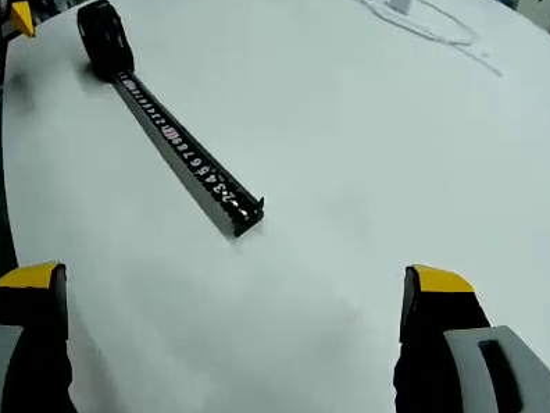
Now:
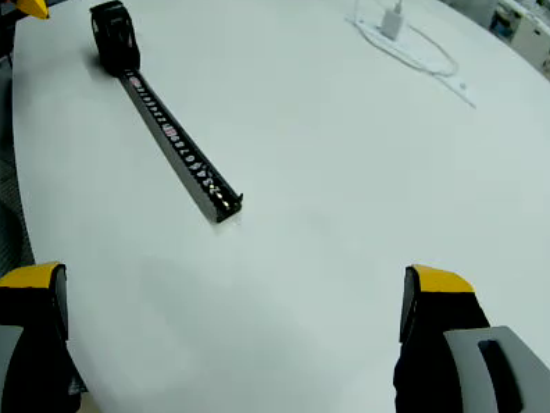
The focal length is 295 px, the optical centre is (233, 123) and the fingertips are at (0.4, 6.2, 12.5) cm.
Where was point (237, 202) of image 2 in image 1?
[257, 209]
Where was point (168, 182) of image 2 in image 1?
[174, 191]
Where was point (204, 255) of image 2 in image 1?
[223, 271]
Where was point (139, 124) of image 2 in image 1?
[136, 129]
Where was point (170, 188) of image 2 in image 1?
[176, 197]
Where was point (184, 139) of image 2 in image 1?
[187, 141]
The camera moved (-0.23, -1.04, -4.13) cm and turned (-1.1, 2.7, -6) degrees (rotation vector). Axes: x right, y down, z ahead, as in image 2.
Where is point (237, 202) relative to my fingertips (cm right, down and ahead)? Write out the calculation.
In image 1: (257, 209)
Lens distortion: small
Corrected for the turn = (257, 209) rotated by (1.1, -2.7, 6) degrees = (234, 204)
Parallax in x = 234 - 237 = -3 px, too small to triangulate
Depth ≈ 22.9 cm
Right of the camera ≈ 0.3 cm
Down from the camera ≈ 6.3 cm
Offset = (right, down, depth) - fingertips = (0.3, 6.3, 22.9) - (0.4, 6.2, 12.5) = (-0.1, 0.1, 10.4) cm
Between the fingers? no
